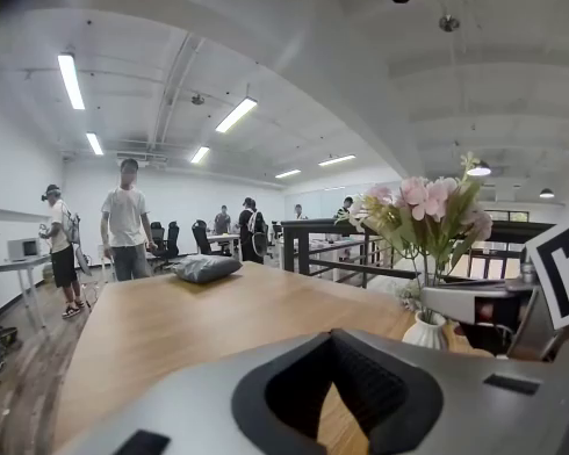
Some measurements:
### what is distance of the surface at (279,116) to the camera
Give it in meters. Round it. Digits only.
3.56

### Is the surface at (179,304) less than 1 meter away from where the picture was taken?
Yes.

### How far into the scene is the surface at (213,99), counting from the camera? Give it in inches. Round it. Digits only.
116

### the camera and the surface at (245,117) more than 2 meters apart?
Yes.

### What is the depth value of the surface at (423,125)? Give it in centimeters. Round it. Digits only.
288

